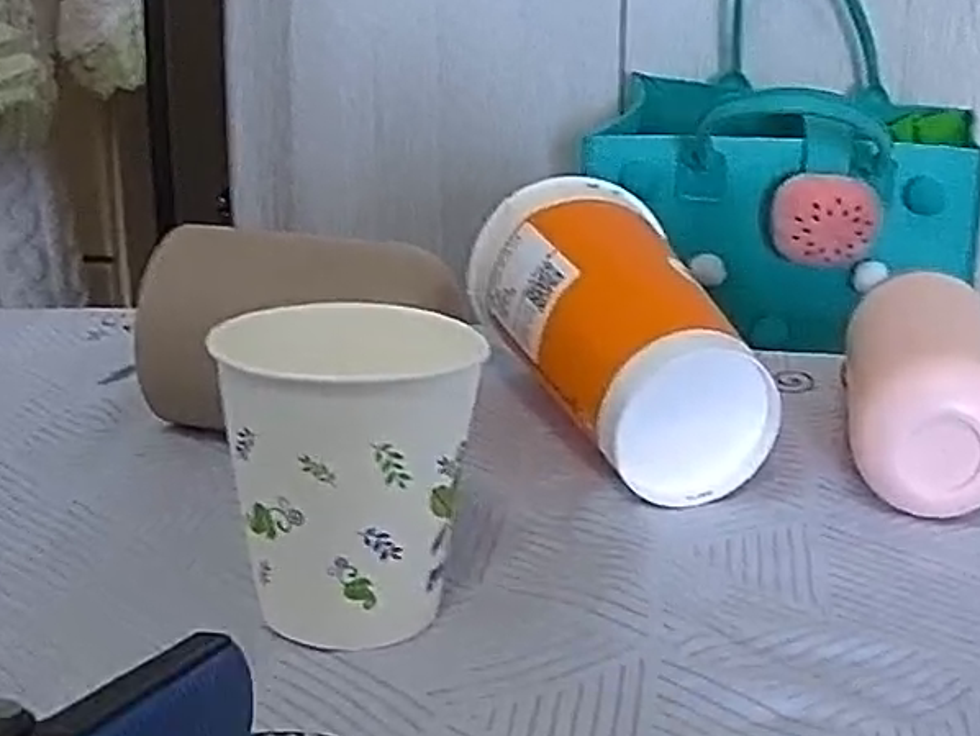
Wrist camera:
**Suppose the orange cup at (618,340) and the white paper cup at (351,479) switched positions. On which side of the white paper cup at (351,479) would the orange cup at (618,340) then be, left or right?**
left

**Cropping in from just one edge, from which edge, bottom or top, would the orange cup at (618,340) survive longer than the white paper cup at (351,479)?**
bottom

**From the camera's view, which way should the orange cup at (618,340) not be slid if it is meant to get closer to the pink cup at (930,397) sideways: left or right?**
left

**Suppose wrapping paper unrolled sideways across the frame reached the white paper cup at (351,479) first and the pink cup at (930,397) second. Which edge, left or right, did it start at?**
left

